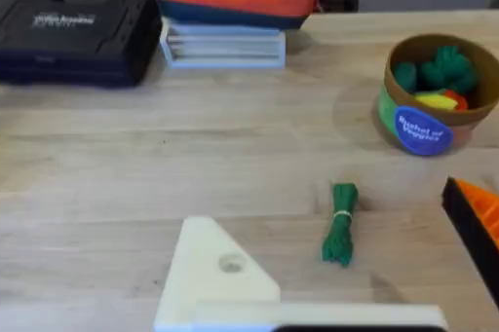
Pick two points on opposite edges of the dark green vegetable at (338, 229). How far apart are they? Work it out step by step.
Physical size ≈ 9.3 cm
Opposite edges: (336, 262), (342, 183)
Size in the image = √((342 - 336)² + (262 - 183)²) = 79 px
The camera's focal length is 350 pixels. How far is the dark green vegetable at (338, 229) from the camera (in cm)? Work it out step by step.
Depth = focal length · physical size / size in the image = 350 · 9.3 / 79 = 41.2 cm
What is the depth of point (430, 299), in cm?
37.2
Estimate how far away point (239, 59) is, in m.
0.560
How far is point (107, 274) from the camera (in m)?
0.385
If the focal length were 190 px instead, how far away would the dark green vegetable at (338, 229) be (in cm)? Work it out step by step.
Depth = focal length · physical size / size in the image = 190 · 9.3 / 79 = 22.4 cm
